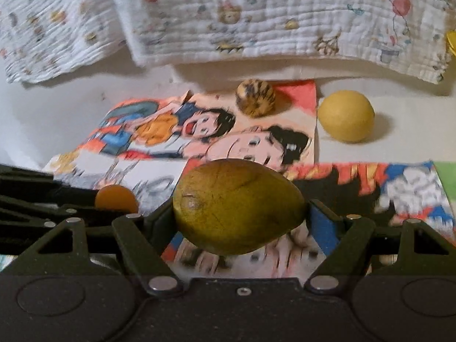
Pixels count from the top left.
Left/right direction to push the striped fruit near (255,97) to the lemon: right.
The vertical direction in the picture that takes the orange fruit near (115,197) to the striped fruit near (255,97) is up.
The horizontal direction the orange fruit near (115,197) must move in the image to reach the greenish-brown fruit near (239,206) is right.
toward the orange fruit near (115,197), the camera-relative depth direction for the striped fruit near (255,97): closer
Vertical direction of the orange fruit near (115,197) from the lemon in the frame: down
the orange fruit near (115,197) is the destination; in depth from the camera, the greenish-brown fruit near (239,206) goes farther
